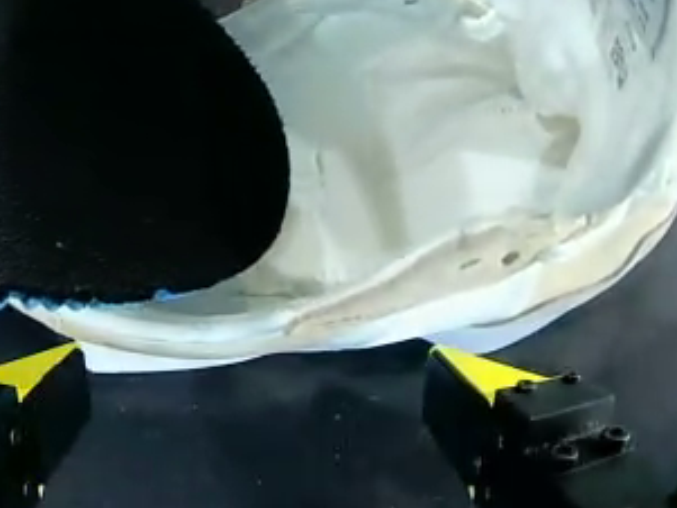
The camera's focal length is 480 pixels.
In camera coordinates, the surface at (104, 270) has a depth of 6.7 cm.
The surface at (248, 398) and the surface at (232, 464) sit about 2.8 cm from each other.
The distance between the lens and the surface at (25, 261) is 5.6 cm.
